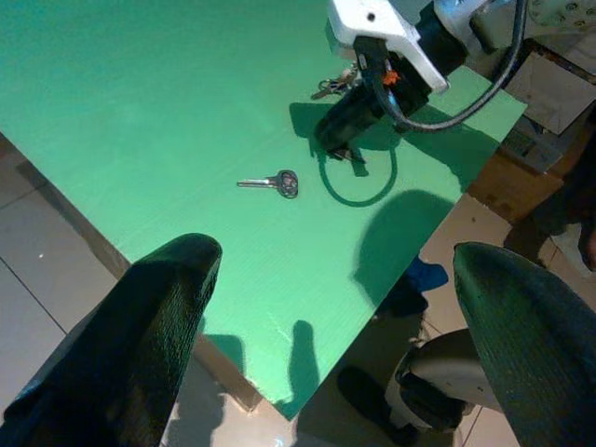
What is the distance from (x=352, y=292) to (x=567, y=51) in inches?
32.94

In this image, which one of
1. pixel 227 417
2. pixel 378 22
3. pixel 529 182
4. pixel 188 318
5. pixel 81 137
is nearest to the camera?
pixel 188 318

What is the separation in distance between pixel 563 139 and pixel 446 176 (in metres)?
0.713

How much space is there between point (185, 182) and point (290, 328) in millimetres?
138

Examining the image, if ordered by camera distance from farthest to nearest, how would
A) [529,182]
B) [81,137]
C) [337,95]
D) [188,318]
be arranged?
[529,182] > [337,95] > [81,137] > [188,318]

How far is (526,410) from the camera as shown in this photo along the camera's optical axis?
0.069 metres

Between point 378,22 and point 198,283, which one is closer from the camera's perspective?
point 198,283

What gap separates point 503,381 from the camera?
0.076m

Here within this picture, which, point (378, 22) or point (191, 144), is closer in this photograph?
point (378, 22)

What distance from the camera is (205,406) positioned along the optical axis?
700 mm

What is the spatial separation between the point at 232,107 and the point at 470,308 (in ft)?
1.019

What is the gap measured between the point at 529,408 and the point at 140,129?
12.75 inches

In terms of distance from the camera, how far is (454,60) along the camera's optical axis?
0.262 m

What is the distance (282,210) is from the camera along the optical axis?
0.989 feet

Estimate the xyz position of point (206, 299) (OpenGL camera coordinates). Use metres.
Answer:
(-0.024, -0.019, -0.095)

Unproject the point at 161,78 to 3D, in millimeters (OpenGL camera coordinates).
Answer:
(-132, 138, -356)

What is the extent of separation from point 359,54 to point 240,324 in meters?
0.186

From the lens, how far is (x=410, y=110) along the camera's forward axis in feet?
0.924

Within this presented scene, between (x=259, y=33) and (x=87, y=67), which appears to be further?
(x=259, y=33)

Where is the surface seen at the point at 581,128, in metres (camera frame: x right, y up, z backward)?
(0.659, 0.230, -0.893)

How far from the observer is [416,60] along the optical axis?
0.831 feet

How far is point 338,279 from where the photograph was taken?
11.00 inches

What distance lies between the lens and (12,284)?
0.742m
